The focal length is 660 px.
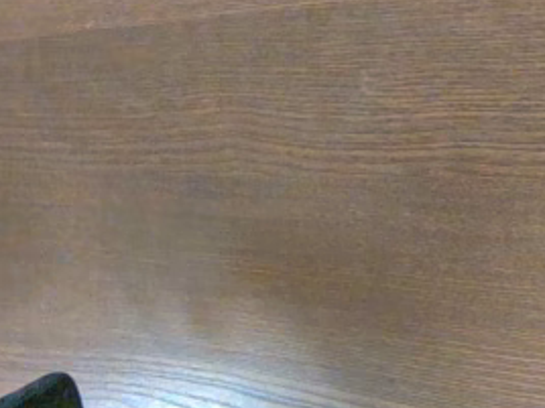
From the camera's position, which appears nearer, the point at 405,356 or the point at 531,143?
the point at 531,143

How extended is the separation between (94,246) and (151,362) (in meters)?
0.098

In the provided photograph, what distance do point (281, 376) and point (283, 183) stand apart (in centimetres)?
12.3

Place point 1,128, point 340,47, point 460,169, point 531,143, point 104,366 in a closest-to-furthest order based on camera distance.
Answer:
point 531,143
point 460,169
point 340,47
point 104,366
point 1,128

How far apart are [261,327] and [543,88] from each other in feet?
0.764

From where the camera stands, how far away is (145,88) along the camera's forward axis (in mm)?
499

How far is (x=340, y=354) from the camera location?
0.407 m

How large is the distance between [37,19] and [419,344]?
0.399 m

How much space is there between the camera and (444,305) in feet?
1.207

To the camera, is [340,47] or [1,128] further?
[1,128]

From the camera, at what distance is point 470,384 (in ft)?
1.176

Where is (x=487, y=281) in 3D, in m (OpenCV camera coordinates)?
(0.119, 0.043, 0.353)

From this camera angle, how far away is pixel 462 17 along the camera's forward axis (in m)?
0.360

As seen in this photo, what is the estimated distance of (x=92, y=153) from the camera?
528 millimetres

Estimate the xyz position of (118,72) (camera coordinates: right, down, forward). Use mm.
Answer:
(-109, -98, 514)

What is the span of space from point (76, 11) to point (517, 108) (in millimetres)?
356

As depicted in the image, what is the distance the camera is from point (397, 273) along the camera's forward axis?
0.384 m

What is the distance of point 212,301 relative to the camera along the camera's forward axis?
1.520ft

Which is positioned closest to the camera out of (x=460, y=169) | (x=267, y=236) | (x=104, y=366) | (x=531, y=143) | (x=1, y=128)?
(x=531, y=143)

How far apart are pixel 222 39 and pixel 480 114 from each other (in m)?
0.192

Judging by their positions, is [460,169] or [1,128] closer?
[460,169]

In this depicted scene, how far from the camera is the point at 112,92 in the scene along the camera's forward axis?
0.516m

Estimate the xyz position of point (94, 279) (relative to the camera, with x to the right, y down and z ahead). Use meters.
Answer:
(-0.127, 0.055, 0.526)
